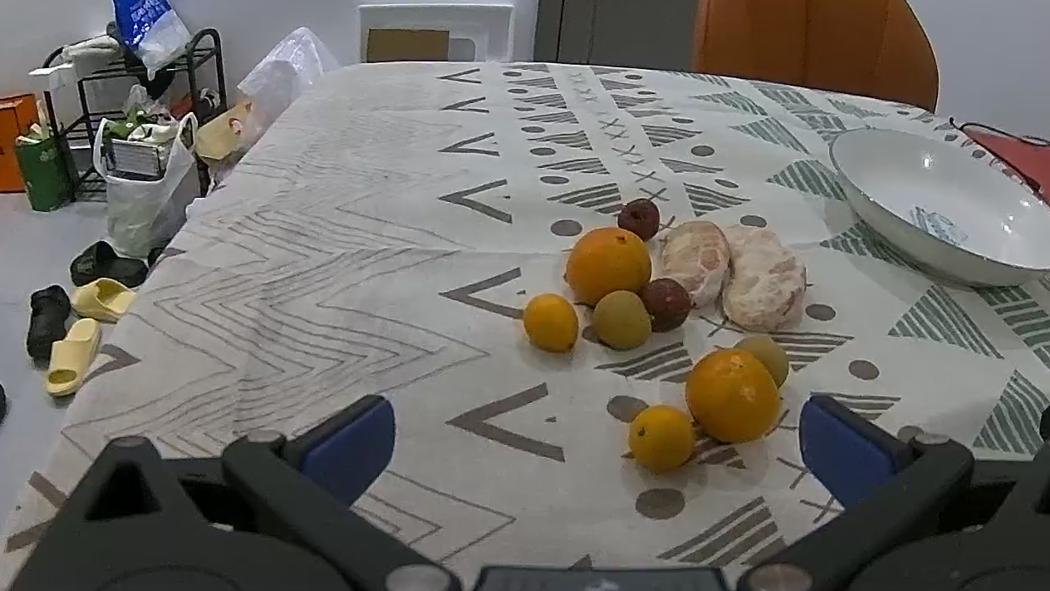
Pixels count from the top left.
If this photo were rotated 180 degrees, which side would the white bowl @ 950,211 be on, right or left? -> Left.
If this photo were rotated 180 degrees, which side would the white bowl @ 950,211 be on, left or right? -> Left.
